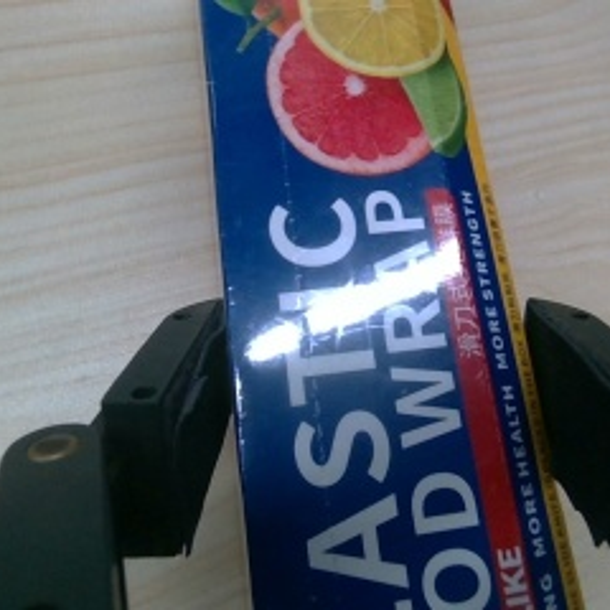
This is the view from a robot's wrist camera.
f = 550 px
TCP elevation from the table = 28 millimetres
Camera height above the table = 134 millimetres
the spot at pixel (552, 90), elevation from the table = 0 millimetres
